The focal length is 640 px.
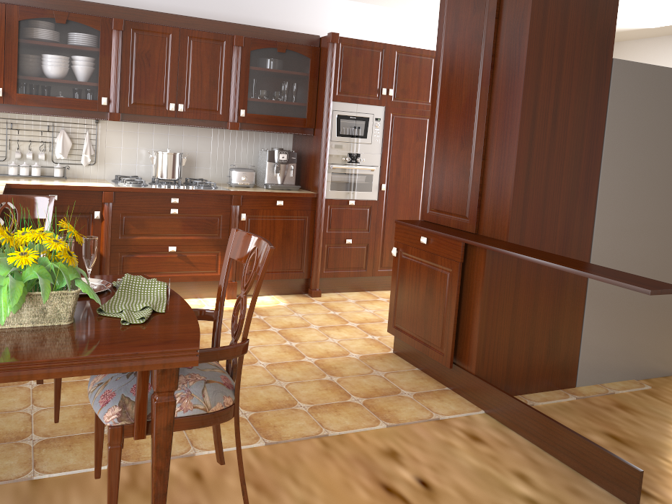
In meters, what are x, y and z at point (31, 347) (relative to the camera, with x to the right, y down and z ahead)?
(-0.64, 0.20, 1.34)

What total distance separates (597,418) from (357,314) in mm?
1874

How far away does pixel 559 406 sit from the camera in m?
3.28

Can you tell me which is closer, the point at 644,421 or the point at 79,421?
the point at 79,421

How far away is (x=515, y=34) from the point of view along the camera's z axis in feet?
9.98

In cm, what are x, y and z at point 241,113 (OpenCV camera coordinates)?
(-70, -103, 466)

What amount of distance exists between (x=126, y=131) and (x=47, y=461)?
3007mm

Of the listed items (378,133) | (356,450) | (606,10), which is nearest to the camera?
(356,450)

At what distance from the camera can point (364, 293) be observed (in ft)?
17.3

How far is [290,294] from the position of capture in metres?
5.04

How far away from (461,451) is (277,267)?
2510 mm

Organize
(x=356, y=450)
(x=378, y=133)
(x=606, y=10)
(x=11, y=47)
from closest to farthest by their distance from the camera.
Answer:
(x=356, y=450)
(x=606, y=10)
(x=11, y=47)
(x=378, y=133)

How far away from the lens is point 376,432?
9.25ft

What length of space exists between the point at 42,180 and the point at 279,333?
6.39 ft

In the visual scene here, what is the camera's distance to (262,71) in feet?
15.4

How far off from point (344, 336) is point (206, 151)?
2001 mm

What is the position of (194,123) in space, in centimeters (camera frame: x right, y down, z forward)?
(-103, -93, 456)

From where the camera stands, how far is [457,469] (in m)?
2.57

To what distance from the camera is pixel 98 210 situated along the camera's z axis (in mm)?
4266

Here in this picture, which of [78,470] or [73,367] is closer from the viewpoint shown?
[73,367]

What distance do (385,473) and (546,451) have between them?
2.45ft

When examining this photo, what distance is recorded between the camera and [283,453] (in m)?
2.58

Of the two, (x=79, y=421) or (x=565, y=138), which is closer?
(x=79, y=421)
